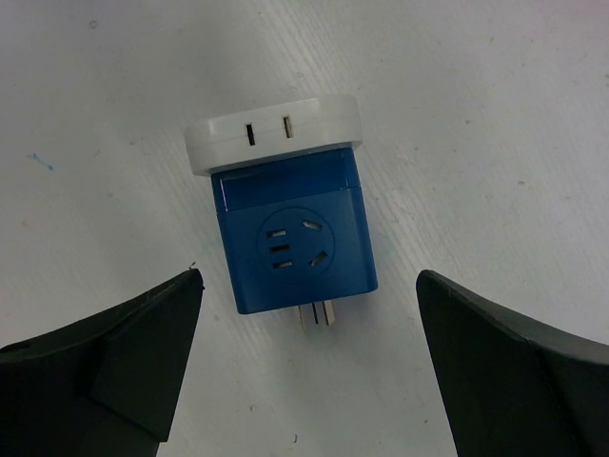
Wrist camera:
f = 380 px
1. Is the surface at <88, 137> nearer to the point the photo was taken from than the surface at <252, 149>?
no
2. How far away from the viewer does the surface at <215, 349> sit? No need to be exact.
approximately 21 centimeters
3. What distance separates the surface at <32, 238> from the surface at <88, 137>? No need to be exact.
approximately 7 centimeters
4. Given the surface at <32, 238> and the surface at <151, 390>, return the one farther from the camera.
the surface at <32, 238>
5. For this image, determine the depth of the surface at <160, 129>. No need to be exact.
approximately 20 centimeters
6. Let me know the depth of the surface at <213, 346>. No need to be exact.
approximately 21 centimeters
7. Calculate the distance from the surface at <151, 390> to the surface at <213, 346>. No need to be exact.
approximately 11 centimeters
8. Find the distance between the surface at <160, 129> and the surface at <252, 149>. No need to be exact.
approximately 10 centimeters
